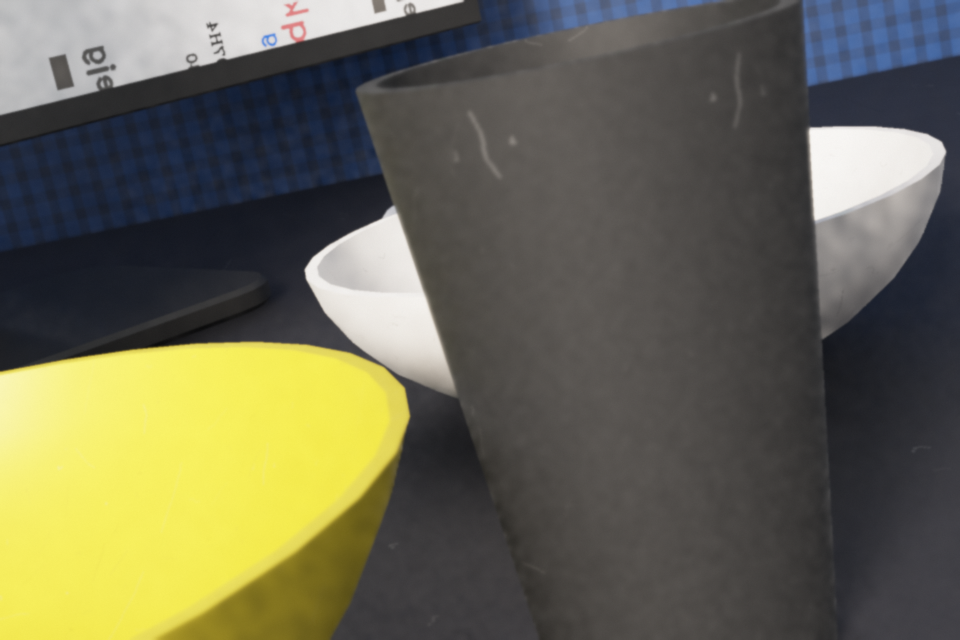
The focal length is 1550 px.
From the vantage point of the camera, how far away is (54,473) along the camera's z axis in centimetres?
31.1

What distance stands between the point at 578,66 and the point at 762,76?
1.07 inches

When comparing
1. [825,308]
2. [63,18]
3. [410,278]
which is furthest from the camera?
[63,18]

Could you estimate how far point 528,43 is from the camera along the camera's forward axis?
0.845 ft

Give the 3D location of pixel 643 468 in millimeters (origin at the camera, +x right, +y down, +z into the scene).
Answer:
(23, 21, 216)

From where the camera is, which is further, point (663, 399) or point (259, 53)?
point (259, 53)

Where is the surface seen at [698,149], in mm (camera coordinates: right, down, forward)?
(29, -22, 203)

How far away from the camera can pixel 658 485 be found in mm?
216

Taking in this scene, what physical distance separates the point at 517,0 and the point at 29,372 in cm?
59.6

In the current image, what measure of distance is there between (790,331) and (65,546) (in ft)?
0.514

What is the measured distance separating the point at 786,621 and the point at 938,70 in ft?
2.157

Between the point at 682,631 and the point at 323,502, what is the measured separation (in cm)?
6.9

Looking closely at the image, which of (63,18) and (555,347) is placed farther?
(63,18)

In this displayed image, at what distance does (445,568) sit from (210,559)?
4.8cm

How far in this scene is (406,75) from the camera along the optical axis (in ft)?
0.800

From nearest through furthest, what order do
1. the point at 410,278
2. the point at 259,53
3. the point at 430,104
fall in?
the point at 430,104, the point at 410,278, the point at 259,53

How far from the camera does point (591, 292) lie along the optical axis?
0.207 m

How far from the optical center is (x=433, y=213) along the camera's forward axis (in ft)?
0.705

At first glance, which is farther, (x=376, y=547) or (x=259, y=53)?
(x=259, y=53)

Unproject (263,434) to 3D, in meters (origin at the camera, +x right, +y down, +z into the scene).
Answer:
(-0.040, 0.021, 0.287)

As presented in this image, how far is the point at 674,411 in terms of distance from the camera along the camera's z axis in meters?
0.213

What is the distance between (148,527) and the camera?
0.298 meters

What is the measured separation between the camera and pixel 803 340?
222 mm
